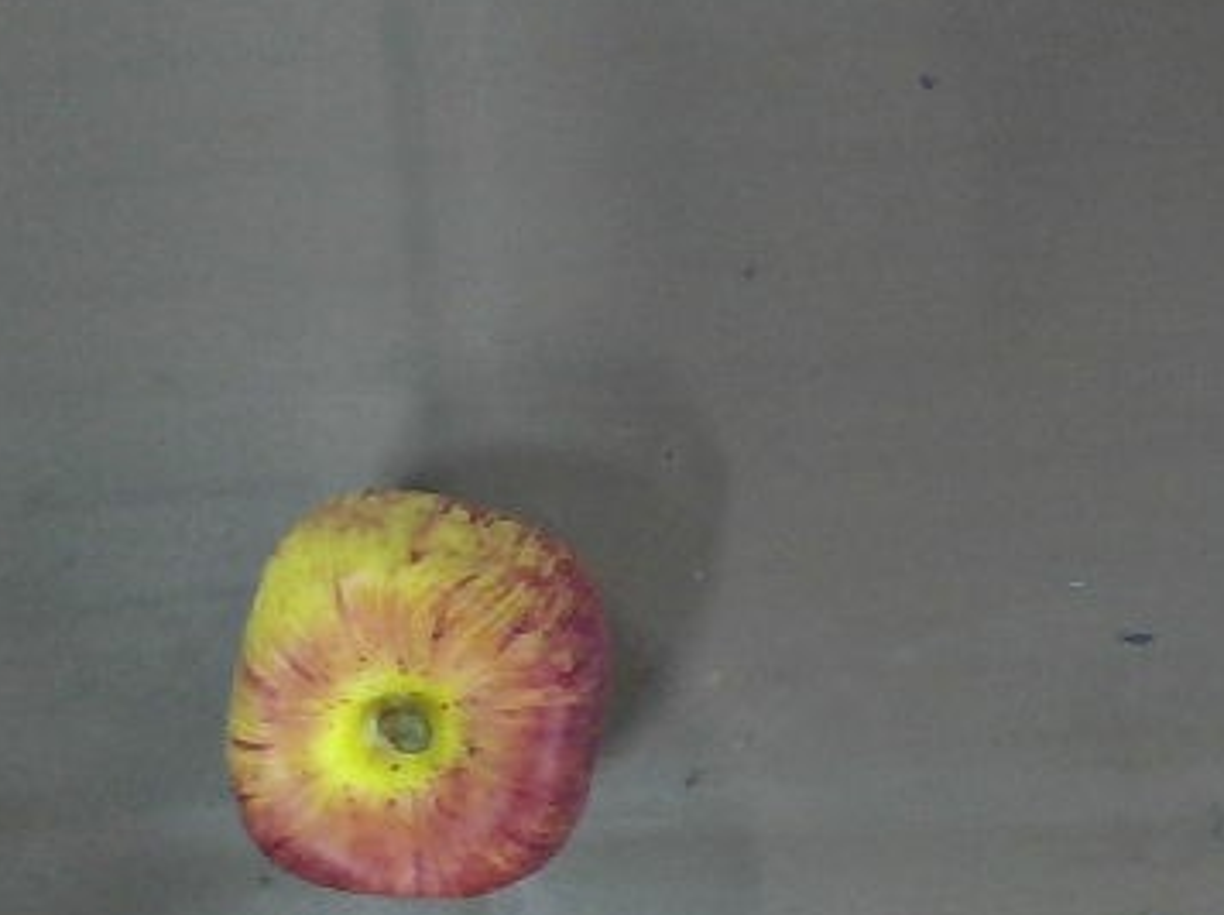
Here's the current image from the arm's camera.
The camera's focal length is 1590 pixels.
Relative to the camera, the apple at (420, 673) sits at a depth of 9.9 in.
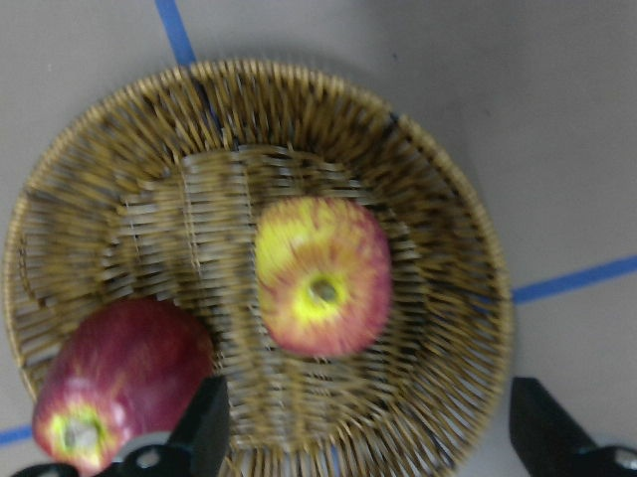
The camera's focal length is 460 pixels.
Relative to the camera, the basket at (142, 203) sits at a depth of 9.6 in.
